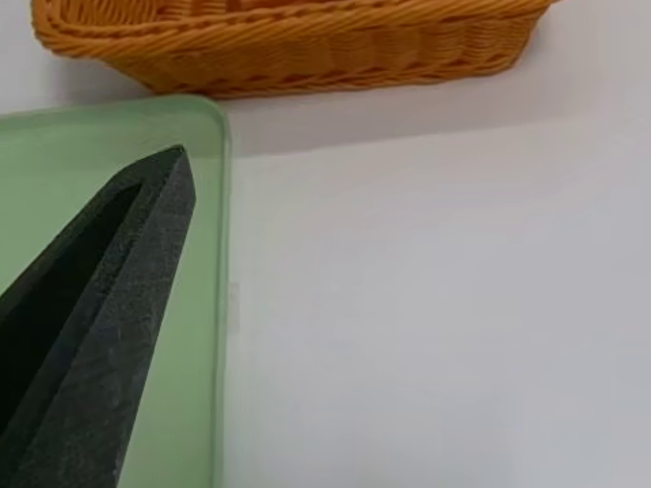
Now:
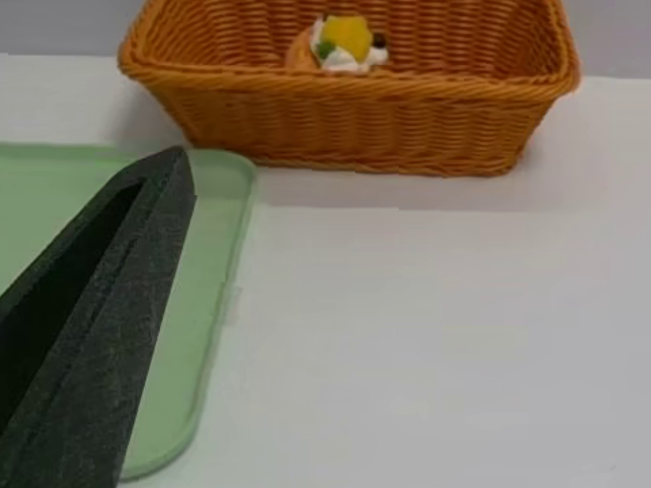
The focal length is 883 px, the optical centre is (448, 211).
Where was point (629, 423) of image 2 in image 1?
out of view
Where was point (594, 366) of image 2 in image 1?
[637, 328]
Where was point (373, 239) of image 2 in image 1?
[373, 185]
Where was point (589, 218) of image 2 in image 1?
[614, 117]
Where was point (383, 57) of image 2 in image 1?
out of view
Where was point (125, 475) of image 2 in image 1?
out of view
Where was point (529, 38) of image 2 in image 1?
out of view
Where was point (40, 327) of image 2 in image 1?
on the gripper
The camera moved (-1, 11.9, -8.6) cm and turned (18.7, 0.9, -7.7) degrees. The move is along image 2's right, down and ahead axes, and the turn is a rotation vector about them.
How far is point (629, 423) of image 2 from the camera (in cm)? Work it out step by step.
Same point in image 1: out of view, so can't triangulate
Depth ≈ 44.1 cm
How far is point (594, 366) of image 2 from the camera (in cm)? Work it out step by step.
Same point in image 1: (637, 328)
Lens distortion: small
With the camera's turn undone = (637, 328) rotated by (-18.7, -0.9, 7.7) degrees = (602, 672)
Parallax in y = 672 − 366 = 306 px
Pixels from centre = 672 − 211 = 461 px
Depth = (focal length × move down − pixels from centre × move ahead) / parallax = (883 × 11.9 − 461 × (-8.6)) / 306 = (10507.7 − (-3964.6)) / 306 = 14472.3 / 306 = 47.3 cm
